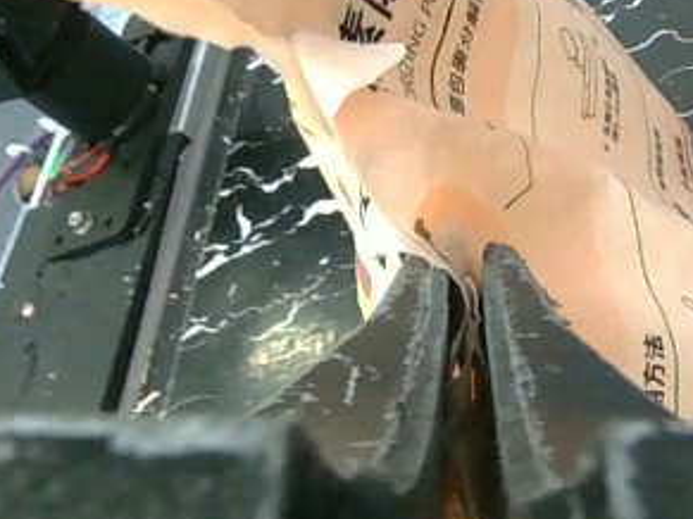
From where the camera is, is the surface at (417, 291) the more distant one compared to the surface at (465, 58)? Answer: No.
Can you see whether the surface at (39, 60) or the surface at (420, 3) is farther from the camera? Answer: surface at (39, 60)
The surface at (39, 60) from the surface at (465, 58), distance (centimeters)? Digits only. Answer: 40.1
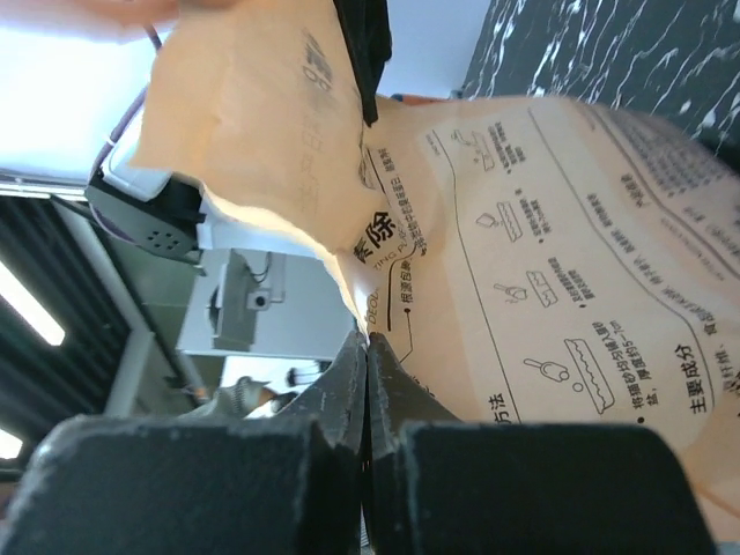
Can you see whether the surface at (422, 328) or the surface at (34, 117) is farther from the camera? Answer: surface at (34, 117)
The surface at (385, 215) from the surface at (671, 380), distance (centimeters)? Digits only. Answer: 11.3
